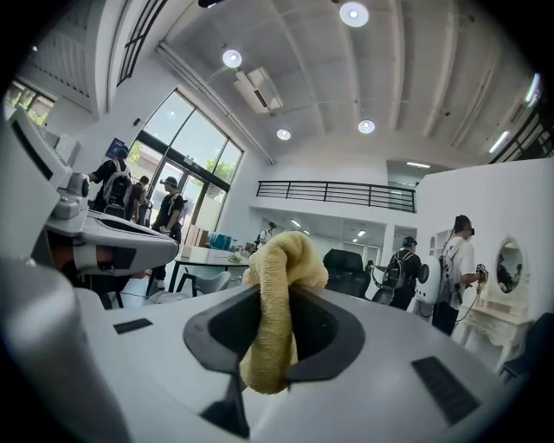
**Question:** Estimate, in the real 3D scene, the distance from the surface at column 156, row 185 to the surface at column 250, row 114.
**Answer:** 4.333 m

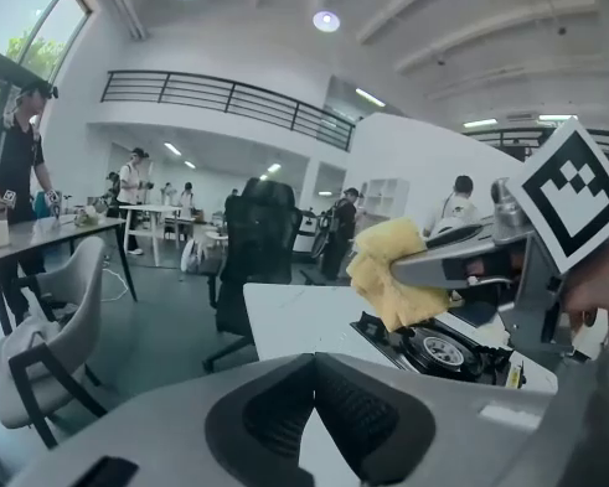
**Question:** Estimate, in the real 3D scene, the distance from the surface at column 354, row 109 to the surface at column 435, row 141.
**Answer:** 3.445 m

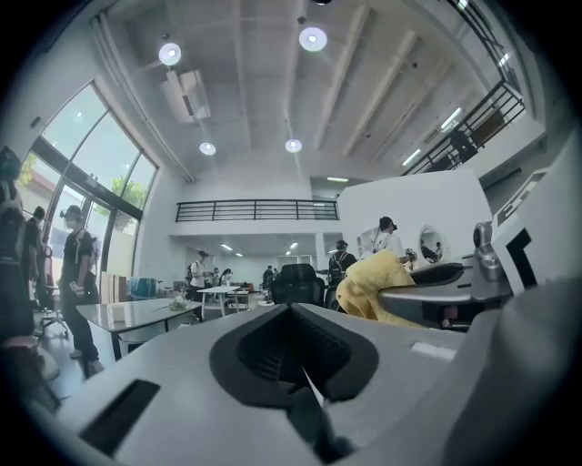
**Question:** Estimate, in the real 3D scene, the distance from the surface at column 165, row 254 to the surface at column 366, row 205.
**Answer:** 6.335 m

